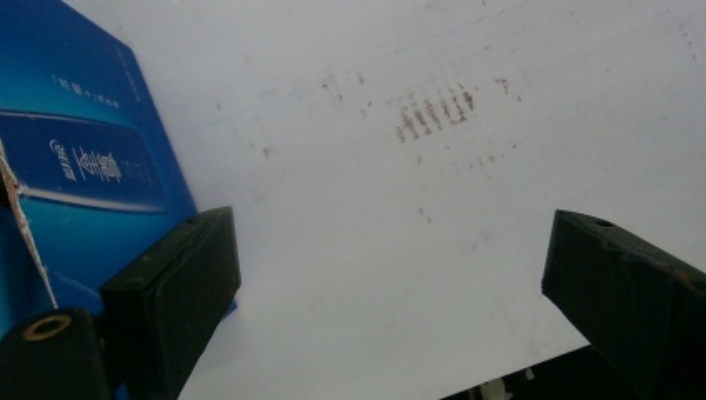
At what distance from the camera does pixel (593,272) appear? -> The camera's distance to pixel (593,272) comes out to 3.1 in.
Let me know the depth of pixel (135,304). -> Pixel (135,304) appears at a camera distance of 2.4 in.
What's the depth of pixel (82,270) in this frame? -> Pixel (82,270) sits 6.7 in from the camera.
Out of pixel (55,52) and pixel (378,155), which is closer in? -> In the comparison between pixel (55,52) and pixel (378,155), the closer to the camera is pixel (55,52).
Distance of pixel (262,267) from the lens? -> By my estimate, pixel (262,267) is 12.5 in from the camera.
